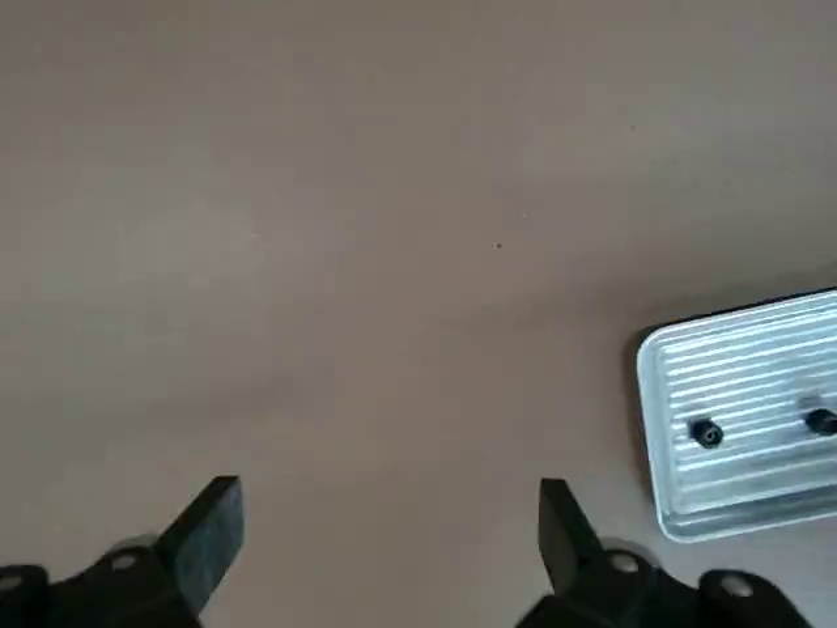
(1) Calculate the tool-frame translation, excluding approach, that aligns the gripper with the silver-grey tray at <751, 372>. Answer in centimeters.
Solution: 28.4 to the right, 2.7 down
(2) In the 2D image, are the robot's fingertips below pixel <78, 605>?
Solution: no
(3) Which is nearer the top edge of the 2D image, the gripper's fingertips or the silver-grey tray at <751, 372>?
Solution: the silver-grey tray at <751, 372>
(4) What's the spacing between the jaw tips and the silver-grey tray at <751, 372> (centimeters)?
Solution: 39.6
